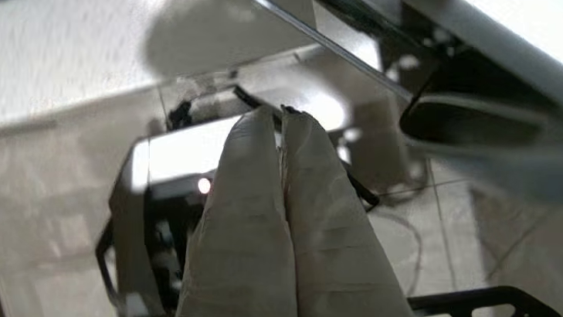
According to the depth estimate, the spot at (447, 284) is 49.2 in from the camera.
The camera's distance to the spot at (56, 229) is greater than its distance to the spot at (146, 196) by 11.3 in.
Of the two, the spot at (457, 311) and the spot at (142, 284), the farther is the spot at (142, 284).
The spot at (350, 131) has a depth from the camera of 46.5 in.
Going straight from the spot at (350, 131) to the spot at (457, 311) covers 29.9 in.
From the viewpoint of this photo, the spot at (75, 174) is 49.8 in away.
